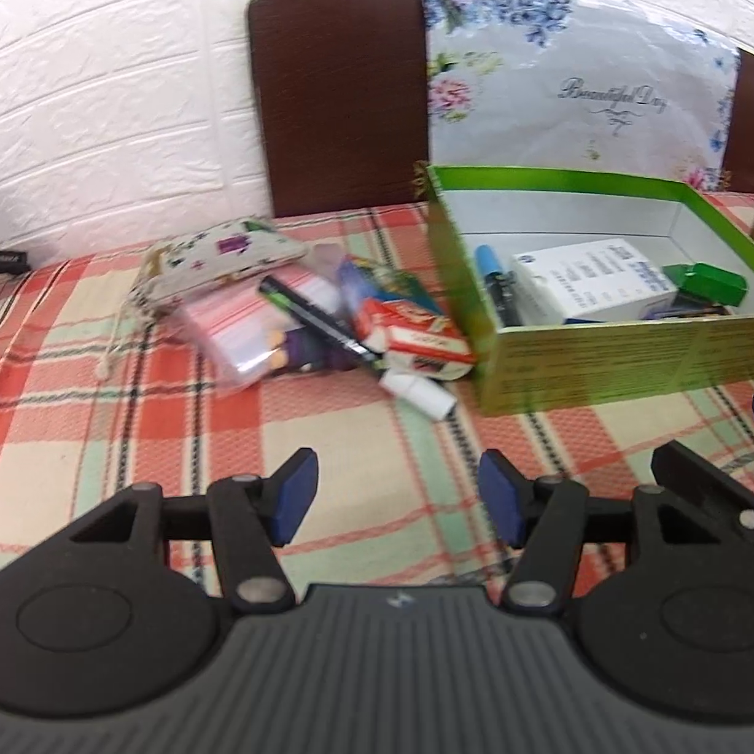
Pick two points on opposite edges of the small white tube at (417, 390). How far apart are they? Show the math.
Real size ≈ 4.5 cm
Endpoints: (384, 370), (453, 412)
Size in the image = √((453 - 384)² + (412 - 370)²) = 81 px
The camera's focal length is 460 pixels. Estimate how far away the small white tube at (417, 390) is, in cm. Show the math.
Distance from the camera = focal length · real size / size in the image = 460 · 4.5 / 81 = 25.6 cm
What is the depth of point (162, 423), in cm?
25.7
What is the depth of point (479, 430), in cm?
25.2
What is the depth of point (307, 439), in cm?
25.1
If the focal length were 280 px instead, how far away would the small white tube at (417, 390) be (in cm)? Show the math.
Distance from the camera = focal length · real size / size in the image = 280 · 4.5 / 81 = 15.6 cm
